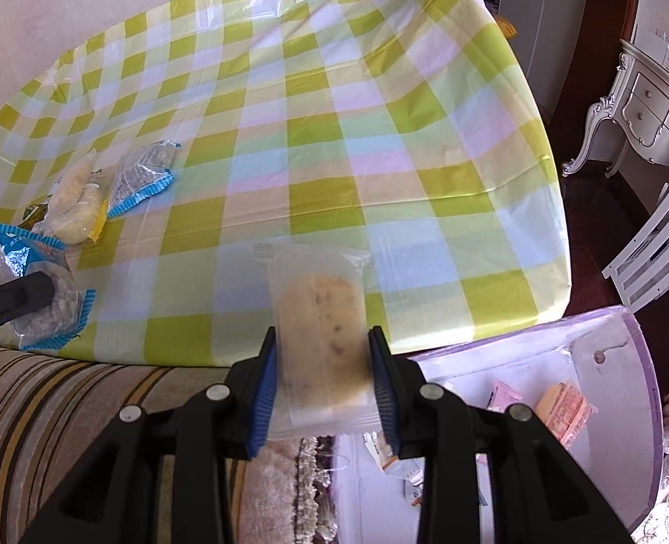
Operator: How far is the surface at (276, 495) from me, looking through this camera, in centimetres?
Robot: 11.8
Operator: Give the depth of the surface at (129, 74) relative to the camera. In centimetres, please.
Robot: 39.1
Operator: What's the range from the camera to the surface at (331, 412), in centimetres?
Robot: 10.6
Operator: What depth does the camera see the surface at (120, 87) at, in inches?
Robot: 15.4
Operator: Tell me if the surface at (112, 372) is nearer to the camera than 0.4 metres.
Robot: yes
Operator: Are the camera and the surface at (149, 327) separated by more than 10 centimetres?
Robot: yes
